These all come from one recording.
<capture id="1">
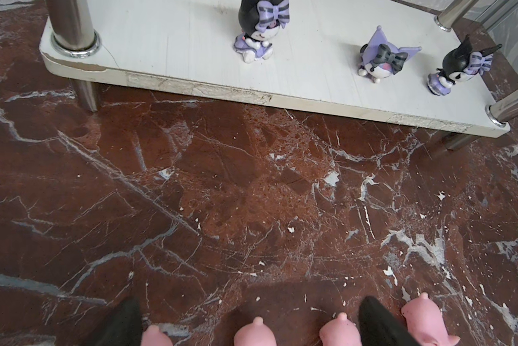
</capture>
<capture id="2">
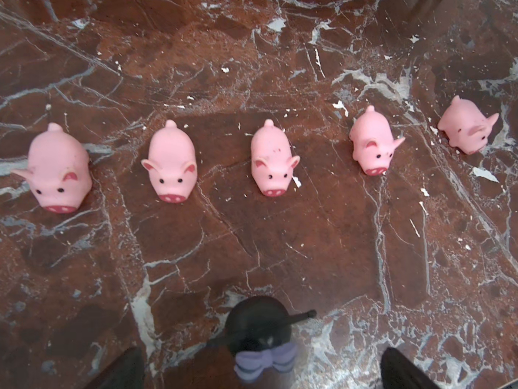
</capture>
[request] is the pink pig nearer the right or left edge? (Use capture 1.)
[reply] right
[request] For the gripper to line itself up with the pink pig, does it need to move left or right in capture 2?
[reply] left
